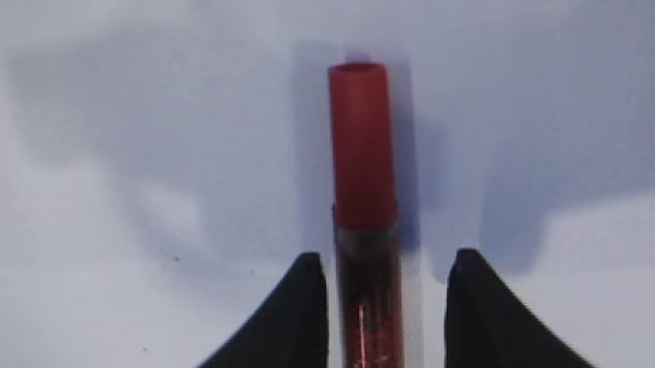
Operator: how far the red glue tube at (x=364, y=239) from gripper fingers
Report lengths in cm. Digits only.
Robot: 0.8
